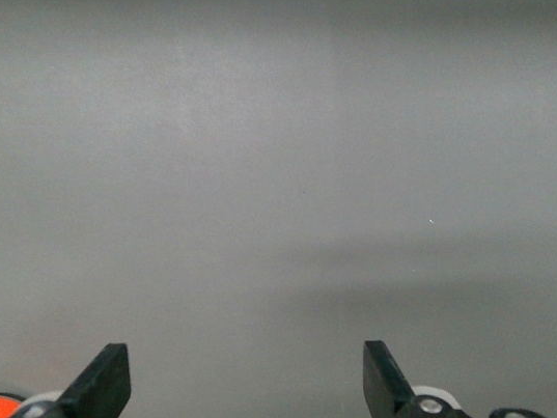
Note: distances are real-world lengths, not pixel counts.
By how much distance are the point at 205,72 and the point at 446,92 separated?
0.334 meters

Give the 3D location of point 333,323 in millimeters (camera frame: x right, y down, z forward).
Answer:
(83, 173, 608)

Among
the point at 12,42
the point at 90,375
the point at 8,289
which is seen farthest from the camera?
the point at 8,289

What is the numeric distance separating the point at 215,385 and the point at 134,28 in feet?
1.759

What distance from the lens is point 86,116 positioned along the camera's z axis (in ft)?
1.841

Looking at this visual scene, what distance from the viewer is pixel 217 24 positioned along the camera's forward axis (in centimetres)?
54.5

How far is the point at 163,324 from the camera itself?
606 mm

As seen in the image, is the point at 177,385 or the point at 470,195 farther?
the point at 177,385

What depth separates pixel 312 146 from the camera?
0.570 m

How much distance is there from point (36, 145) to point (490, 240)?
67.1cm

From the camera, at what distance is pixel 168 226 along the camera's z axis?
58.5cm

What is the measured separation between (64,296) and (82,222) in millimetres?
119

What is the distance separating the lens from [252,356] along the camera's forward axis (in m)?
0.615

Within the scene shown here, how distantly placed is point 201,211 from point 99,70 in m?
0.240

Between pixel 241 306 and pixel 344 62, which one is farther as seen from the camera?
pixel 241 306

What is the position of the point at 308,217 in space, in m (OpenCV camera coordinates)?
(0.043, 0.012, 0.585)

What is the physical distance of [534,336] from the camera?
61.3 cm

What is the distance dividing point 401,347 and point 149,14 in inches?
23.80

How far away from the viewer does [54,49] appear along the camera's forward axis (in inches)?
21.57

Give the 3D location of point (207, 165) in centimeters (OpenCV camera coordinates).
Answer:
(-10.0, -6.2, 57.3)

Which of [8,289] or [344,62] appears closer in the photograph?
[344,62]

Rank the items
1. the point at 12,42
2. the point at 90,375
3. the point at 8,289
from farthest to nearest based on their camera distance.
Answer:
1. the point at 8,289
2. the point at 12,42
3. the point at 90,375

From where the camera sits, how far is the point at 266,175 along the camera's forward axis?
575 mm
